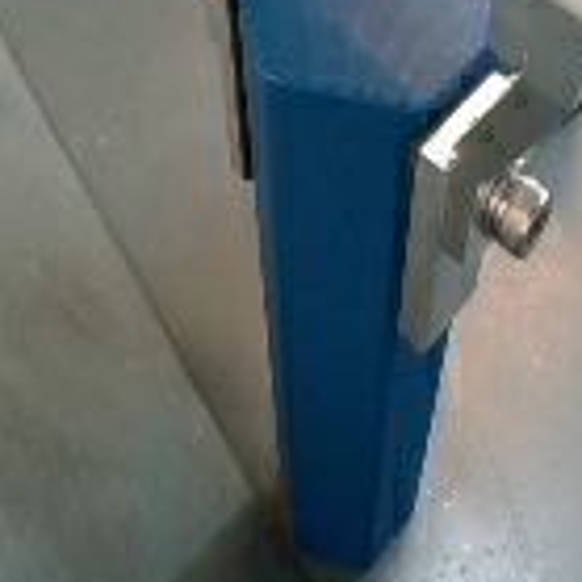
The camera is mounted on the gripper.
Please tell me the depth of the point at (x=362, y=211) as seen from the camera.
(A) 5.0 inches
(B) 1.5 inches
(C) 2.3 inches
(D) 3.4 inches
A
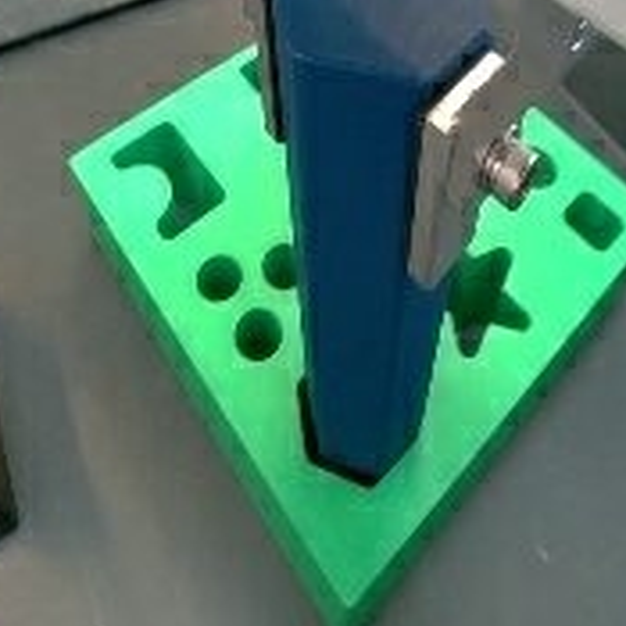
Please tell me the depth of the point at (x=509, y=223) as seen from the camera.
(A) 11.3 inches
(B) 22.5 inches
A
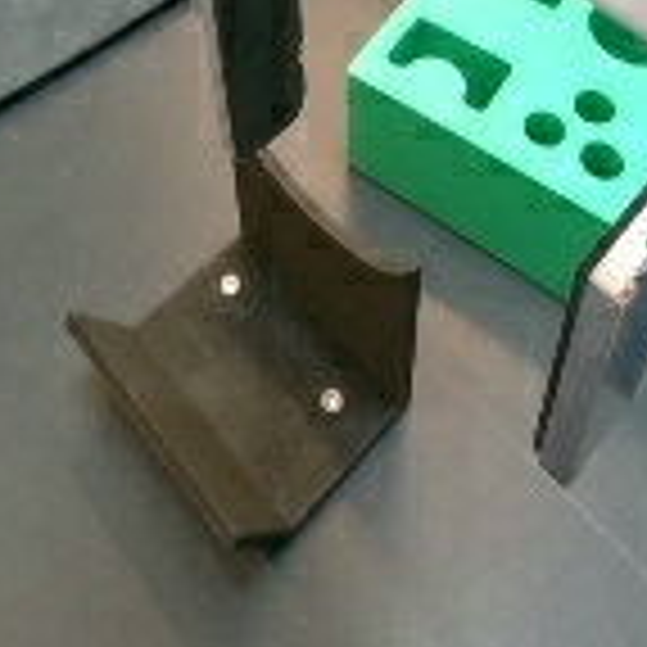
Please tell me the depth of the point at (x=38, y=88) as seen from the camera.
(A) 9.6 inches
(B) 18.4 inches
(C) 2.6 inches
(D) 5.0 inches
B
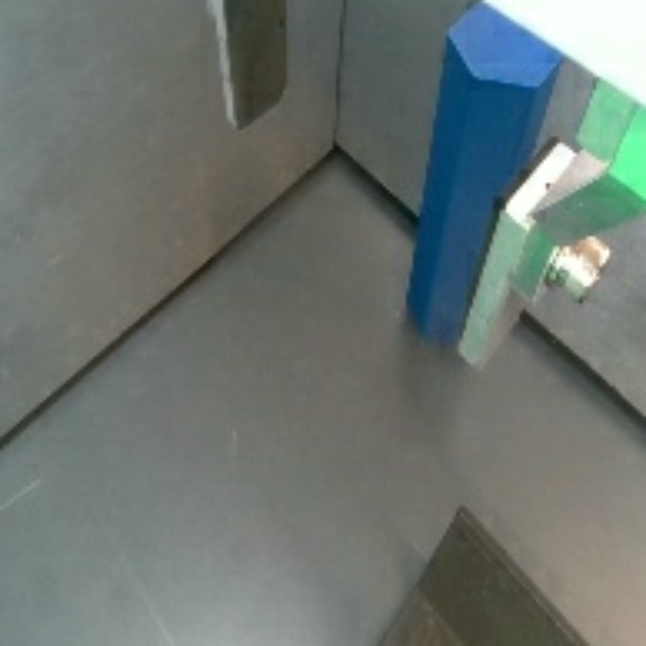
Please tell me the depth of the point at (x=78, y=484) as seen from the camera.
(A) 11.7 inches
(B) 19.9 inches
A
